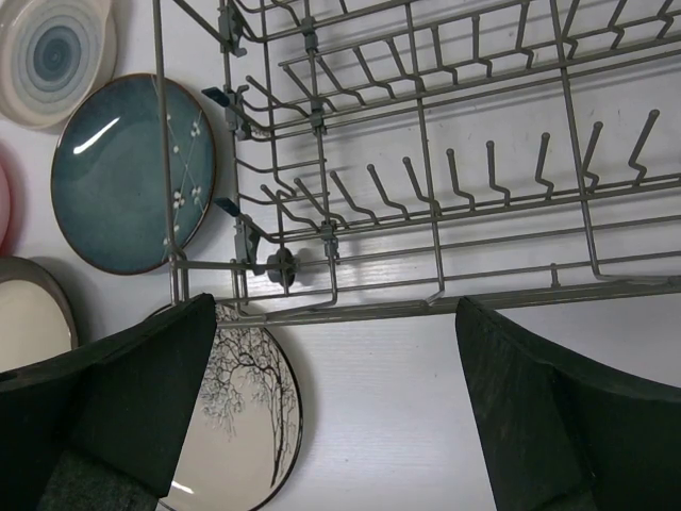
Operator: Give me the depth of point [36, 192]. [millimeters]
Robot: approx. 503 mm
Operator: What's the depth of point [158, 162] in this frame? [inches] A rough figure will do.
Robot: approx. 18 in
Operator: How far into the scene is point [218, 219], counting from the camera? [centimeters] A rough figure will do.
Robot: approx. 43 cm
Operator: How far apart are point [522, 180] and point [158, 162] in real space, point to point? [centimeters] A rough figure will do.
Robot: approx. 37 cm
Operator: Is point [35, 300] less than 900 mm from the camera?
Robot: yes
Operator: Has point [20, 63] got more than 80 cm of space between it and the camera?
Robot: no
